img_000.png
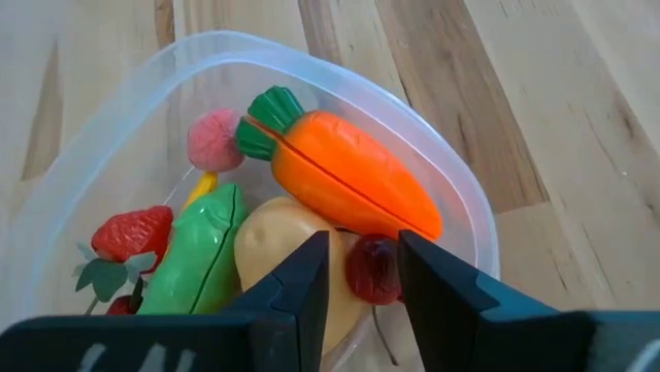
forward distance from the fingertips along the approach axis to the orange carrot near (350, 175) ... 11mm
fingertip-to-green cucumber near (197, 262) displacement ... 59mm to the left, then 10mm down, then 6mm forward
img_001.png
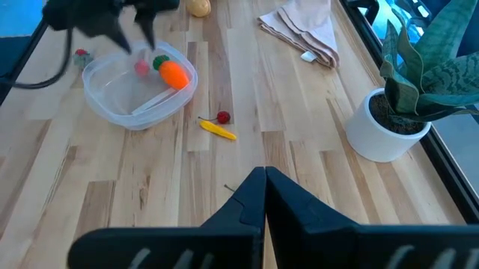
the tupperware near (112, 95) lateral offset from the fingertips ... 245mm to the left
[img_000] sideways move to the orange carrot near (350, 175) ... 5mm to the left
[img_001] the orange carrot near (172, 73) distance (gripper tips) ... 353mm
